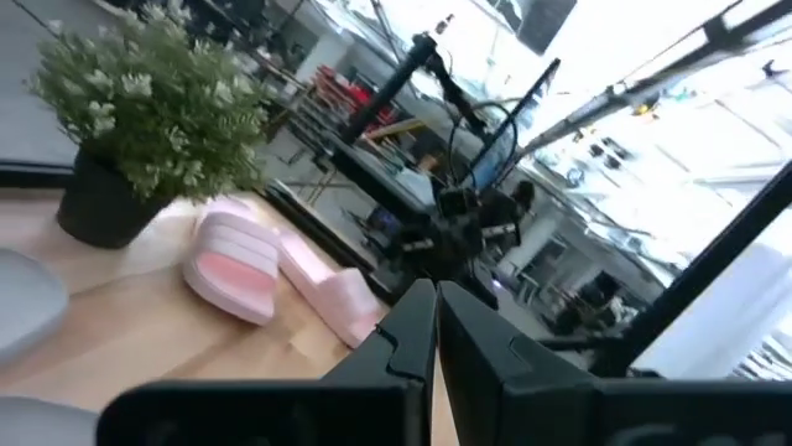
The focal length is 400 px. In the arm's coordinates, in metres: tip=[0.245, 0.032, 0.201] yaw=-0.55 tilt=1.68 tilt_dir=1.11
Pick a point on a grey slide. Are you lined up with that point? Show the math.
Grey slide: pixel (34, 295)
Spot straight below the gripper: below the picture
Offset right in the picture ~ -0.162 m
Offset up in the picture ~ 0.141 m
Picture right, in the arm's axes = (cos(yaw), sin(yaw)) = (cos(-0.55), sin(-0.55)) = (0.853, -0.523)
Picture up, in the arm's axes = (-sin(yaw), cos(yaw)) = (0.523, 0.853)
Move = offset right * picture right + offset up * picture up = -0.162 * (0.853, -0.523) + 0.141 * (0.523, 0.853) = (-0.064, 0.205) m
Goal = tip + move = (0.245, 0.032) + (-0.064, 0.205) = (0.181, 0.237) m
Length of the move = sqrt((-0.064)**2 + 0.205**2) = 0.215 m
Lined up (within 0.02 m)? 0.215 >= 0.02, so no
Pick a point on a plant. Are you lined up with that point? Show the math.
Plant: pixel (146, 91)
Spot straight below the gripper: below the picture
Offset right in the picture ~ -0.207 m
Offset up in the picture ~ 0.208 m
Picture right, in the arm's axes = (cos(yaw), sin(yaw)) = (cos(-0.55), sin(-0.55)) = (0.853, -0.523)
Picture up, in the arm's axes = (-sin(yaw), cos(yaw)) = (0.523, 0.853)
Move = offset right * picture right + offset up * picture up = -0.207 * (0.853, -0.523) + 0.208 * (0.523, 0.853) = (-0.068, 0.286) m
Goal = tip + move = (0.245, 0.032) + (-0.068, 0.286) = (0.177, 0.318) m
Length of the move = sqrt((-0.068)**2 + 0.286**2) = 0.294 m
Lined up (within 0.02 m)? 0.294 >= 0.02, so no
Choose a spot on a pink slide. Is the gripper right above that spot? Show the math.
Pink slide: pixel (229, 266)
Spot straight below the gripper: below the picture
Offset right in the picture ~ -0.096 m
Offset up in the picture ~ 0.306 m
Picture right, in the arm's axes = (cos(yaw), sin(yaw)) = (cos(-0.55), sin(-0.55)) = (0.853, -0.523)
Picture up, in the arm's axes = (-sin(yaw), cos(yaw)) = (0.523, 0.853)
Move = offset right * picture right + offset up * picture up = -0.096 * (0.853, -0.523) + 0.306 * (0.523, 0.853) = (0.078, 0.311) m
Goal = tip + move = (0.245, 0.032) + (0.078, 0.311) = (0.323, 0.343) m
Length of the move = sqrt(0.078**2 + 0.311**2) = 0.321 m
Lined up (within 0.02 m)? 0.321 >= 0.02, so no
